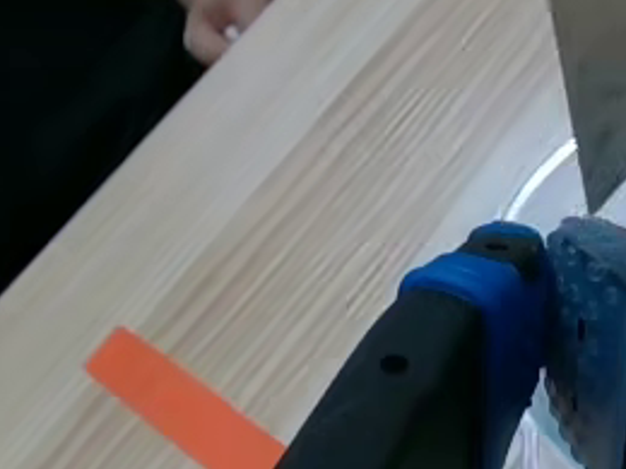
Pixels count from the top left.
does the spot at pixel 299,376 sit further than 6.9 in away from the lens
yep

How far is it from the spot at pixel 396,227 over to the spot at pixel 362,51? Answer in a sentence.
The straight-line distance between the spot at pixel 396,227 and the spot at pixel 362,51 is 3.7 in.

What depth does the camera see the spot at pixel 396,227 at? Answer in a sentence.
The camera sees the spot at pixel 396,227 at a depth of 12.9 in.

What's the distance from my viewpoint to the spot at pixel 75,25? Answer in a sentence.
The distance between the lens and the spot at pixel 75,25 is 23.8 in.

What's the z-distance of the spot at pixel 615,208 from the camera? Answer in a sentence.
The estimated depth of the spot at pixel 615,208 from the camera is 8.5 in.

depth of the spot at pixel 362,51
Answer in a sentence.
Looking through the camera, the spot at pixel 362,51 is about 15.3 in away.

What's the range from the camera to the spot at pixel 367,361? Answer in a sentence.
The distance between the camera and the spot at pixel 367,361 comes out to 3.6 in.

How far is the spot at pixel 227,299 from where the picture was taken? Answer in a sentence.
Relative to the camera, the spot at pixel 227,299 sits at a depth of 13.5 in.

